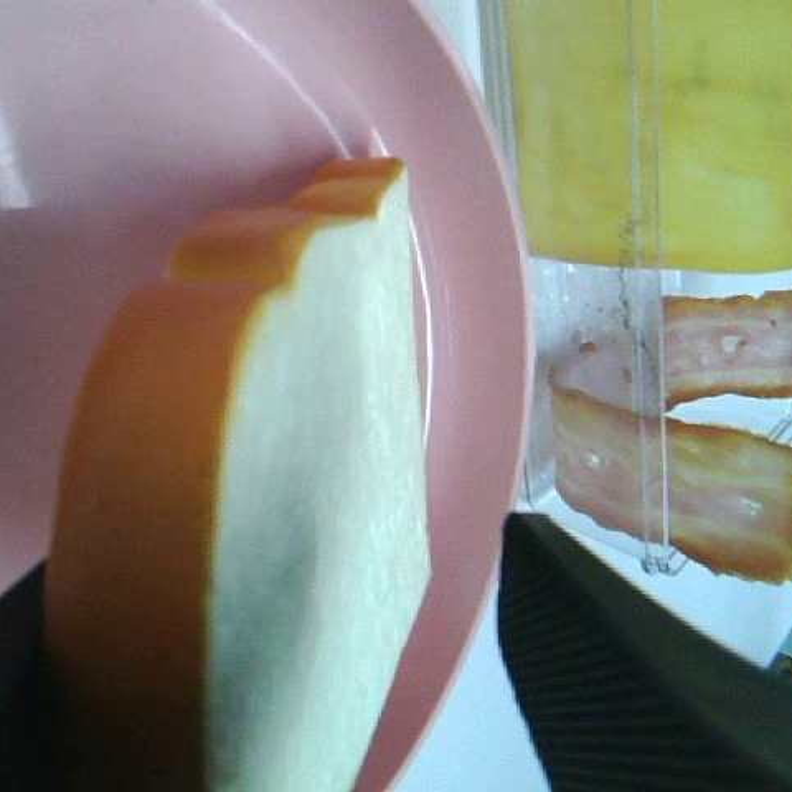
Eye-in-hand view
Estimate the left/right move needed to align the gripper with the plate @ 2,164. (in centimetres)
Probably 5.1 cm to the left.
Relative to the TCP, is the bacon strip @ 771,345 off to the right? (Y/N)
Y
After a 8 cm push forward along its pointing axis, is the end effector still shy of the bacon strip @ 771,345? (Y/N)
Y
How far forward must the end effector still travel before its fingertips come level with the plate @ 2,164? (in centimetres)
Approximately 3.9 cm.
